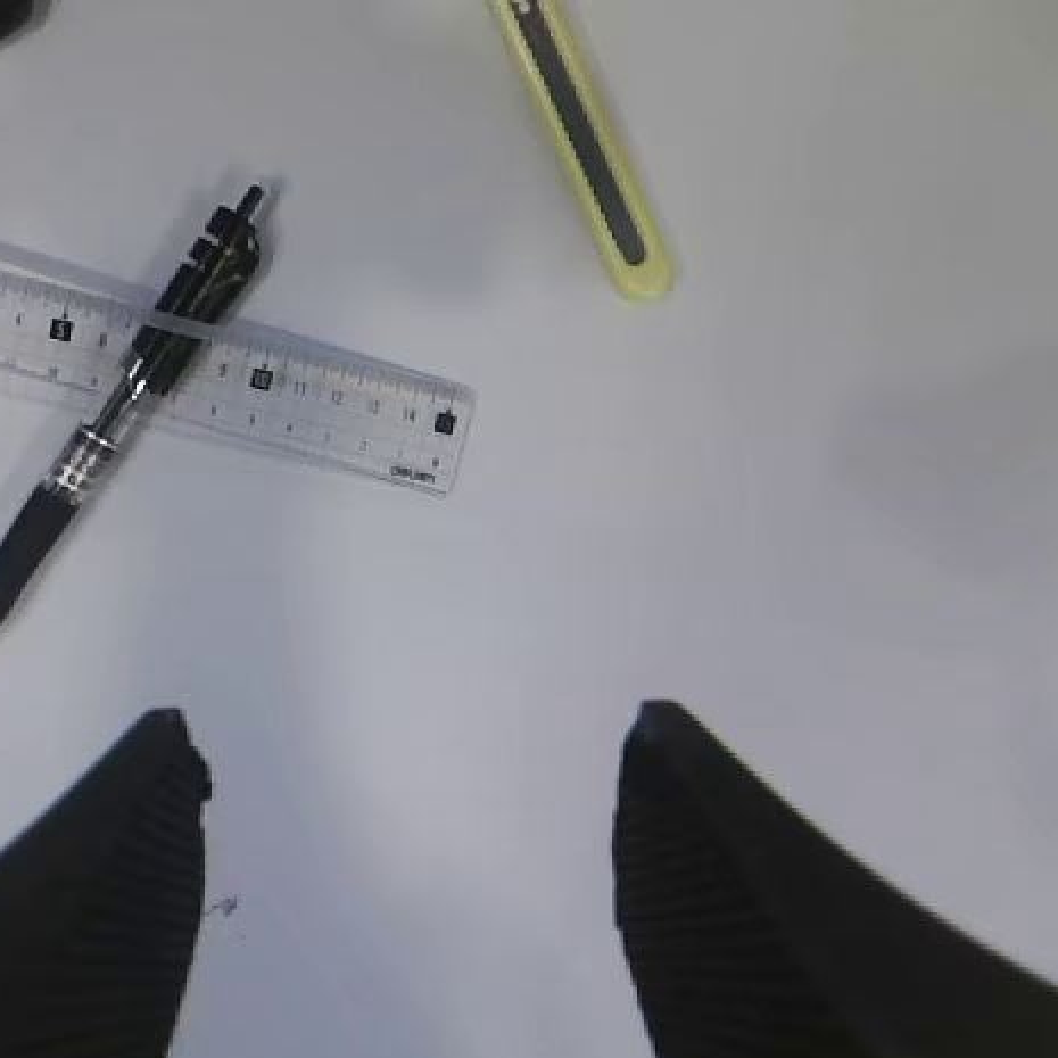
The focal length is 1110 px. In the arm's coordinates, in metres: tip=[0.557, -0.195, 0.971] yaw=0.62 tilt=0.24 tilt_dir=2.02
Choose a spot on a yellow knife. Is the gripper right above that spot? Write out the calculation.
Yellow knife: at (581, 137)
Spot straight below the gripper: (363, 475)
Offset right in the picture ≈ 0.057 m
Offset up in the picture ≈ 0.086 m
Picture right, in the arm's axes = (cos(yaw), sin(yaw)) = (cos(0.62), sin(0.62)) = (0.814, 0.581)
Picture up, in the arm's axes = (-sin(yaw), cos(yaw)) = (-0.581, 0.814)
Move = offset right × picture right + offset up × picture up = 0.057 × (0.814, 0.581) + 0.086 × (-0.581, 0.814) = (-0.004, 0.103) m
New position = tip + move = (0.557, -0.195) + (-0.004, 0.103) = (0.553, -0.092) m
Distance to move = √((-0.004)² + 0.103²) = 0.103 m
Lined up (within 0.02 m)? 0.103 ≥ 0.02, so no
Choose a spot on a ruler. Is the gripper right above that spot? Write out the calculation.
Ruler: at (139, 351)
Spot straight below the gripper: (363, 475)
Offset right in the picture ≈ -0.056 m
Offset up in the picture ≈ 0.032 m
Picture right, in the arm's axes = (cos(yaw), sin(yaw)) = (cos(0.62), sin(0.62)) = (0.814, 0.581)
Picture up, in the arm's axes = (-sin(yaw), cos(yaw)) = (-0.581, 0.814)
Move = offset right × picture right + offset up × picture up = -0.056 × (0.814, 0.581) + 0.032 × (-0.581, 0.814) = (-0.064, -0.006) m
New position = tip + move = (0.557, -0.195) + (-0.064, -0.006) = (0.493, -0.201) m
Distance to move = √((-0.064)² + (-0.006)²) = 0.064 m
Lined up (within 0.02 m)? 0.064 ≥ 0.02, so no
